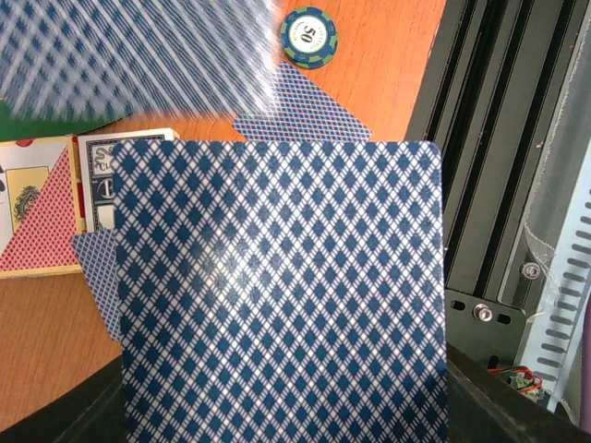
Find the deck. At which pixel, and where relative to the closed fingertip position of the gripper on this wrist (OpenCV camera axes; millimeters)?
(277,294), offset (-3, -21, -29)

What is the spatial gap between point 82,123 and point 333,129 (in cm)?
18.2

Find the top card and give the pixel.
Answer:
[138,54]

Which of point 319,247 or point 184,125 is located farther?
point 184,125

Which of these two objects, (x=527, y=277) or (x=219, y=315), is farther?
(x=527, y=277)

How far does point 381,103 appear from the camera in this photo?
0.263 m

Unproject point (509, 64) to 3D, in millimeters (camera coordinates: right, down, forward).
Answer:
(163, -119, 268)

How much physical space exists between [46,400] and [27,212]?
0.138 m

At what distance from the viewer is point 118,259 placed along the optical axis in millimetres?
63

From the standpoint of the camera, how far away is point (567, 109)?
0.265 meters

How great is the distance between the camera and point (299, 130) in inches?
10.31

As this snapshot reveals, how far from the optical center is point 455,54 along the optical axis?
0.880 ft

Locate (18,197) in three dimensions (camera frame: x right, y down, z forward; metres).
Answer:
(-0.184, -0.018, 0.240)

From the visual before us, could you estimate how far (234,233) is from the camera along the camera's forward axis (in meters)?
0.065

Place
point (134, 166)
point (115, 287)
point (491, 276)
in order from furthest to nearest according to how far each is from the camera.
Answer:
1. point (491, 276)
2. point (115, 287)
3. point (134, 166)

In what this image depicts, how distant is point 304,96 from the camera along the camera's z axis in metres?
0.262

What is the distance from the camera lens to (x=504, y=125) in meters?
0.267

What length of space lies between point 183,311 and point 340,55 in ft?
0.812

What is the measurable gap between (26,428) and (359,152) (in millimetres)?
70
